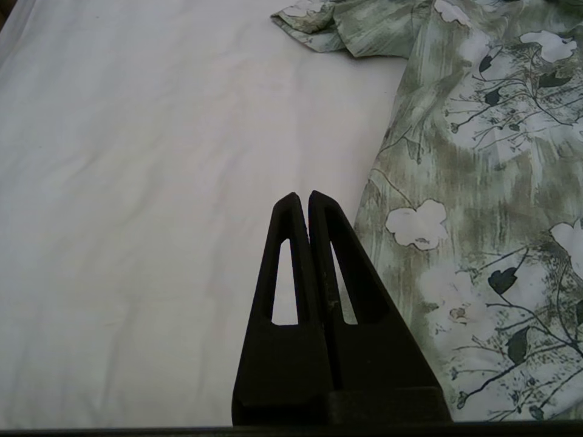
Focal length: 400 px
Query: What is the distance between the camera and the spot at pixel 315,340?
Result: Approximately 79 millimeters.
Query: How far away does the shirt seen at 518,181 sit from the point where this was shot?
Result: Approximately 315 millimeters.
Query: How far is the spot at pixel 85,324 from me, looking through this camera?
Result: Approximately 276 millimeters.
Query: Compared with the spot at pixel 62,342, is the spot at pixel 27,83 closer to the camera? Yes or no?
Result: No.
